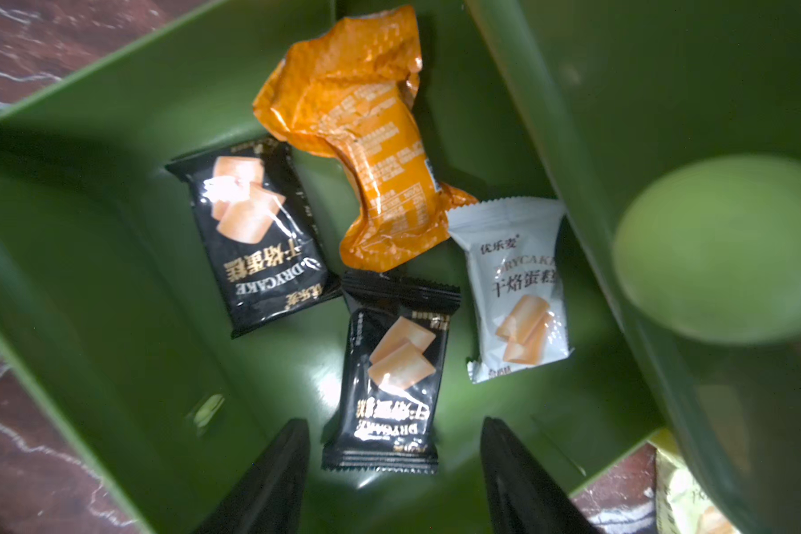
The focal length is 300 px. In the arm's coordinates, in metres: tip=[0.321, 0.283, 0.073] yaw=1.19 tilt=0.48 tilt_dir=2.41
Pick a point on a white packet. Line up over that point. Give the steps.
White packet: pixel (506, 230)
Where the gripper would land: (381, 385)
Gap right in the image ≈ 0.050 m
Gap up in the image ≈ 0.063 m
Image right, in the arm's axes = (cos(yaw), sin(yaw)) = (cos(1.19), sin(1.19)) = (0.372, 0.928)
Image up, in the arm's axes = (-sin(yaw), cos(yaw)) = (-0.928, 0.372)
Move = gap right × image right + gap up × image up = 0.050 × (0.372, 0.928) + 0.063 × (-0.928, 0.372) = (-0.040, 0.070) m
Target = tip + move = (0.321, 0.283) + (-0.040, 0.070) = (0.281, 0.353) m
Distance to move = √((-0.040)² + 0.070²) = 0.081 m
Already lined up (within 0.02 m)? 0.081 ≥ 0.02, so no
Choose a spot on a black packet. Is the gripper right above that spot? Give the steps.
Black packet: pixel (385, 436)
Where the gripper would land: (381, 385)
Gap right in the image ≈ 0.003 m
Gap up in the image ≈ -0.023 m
Image right, in the arm's axes = (cos(yaw), sin(yaw)) = (cos(1.19), sin(1.19)) = (0.372, 0.928)
Image up, in the arm's axes = (-sin(yaw), cos(yaw)) = (-0.928, 0.372)
Move = gap right × image right + gap up × image up = 0.003 × (0.372, 0.928) + (-0.023) × (-0.928, 0.372) = (0.022, -0.006) m
Target = tip + move = (0.321, 0.283) + (0.022, -0.006) = (0.343, 0.277) m
Distance to move = √(0.022² + (-0.006)²) = 0.023 m
Lined up (within 0.02 m)? 0.023 ≥ 0.02, so no
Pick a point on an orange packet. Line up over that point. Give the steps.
Orange packet: pixel (334, 101)
Where the gripper would land: (381, 385)
Gap right in the image ≈ -0.020 m
Gap up in the image ≈ 0.107 m
Image right, in the arm's axes = (cos(yaw), sin(yaw)) = (cos(1.19), sin(1.19)) = (0.372, 0.928)
Image up, in the arm's axes = (-sin(yaw), cos(yaw)) = (-0.928, 0.372)
Move = gap right × image right + gap up × image up = -0.020 × (0.372, 0.928) + 0.107 × (-0.928, 0.372) = (-0.107, 0.021) m
Target = tip + move = (0.321, 0.283) + (-0.107, 0.021) = (0.214, 0.304) m
Distance to move = √((-0.107)² + 0.021²) = 0.109 m
Already lined up (within 0.02 m)? 0.109 ≥ 0.02, so no
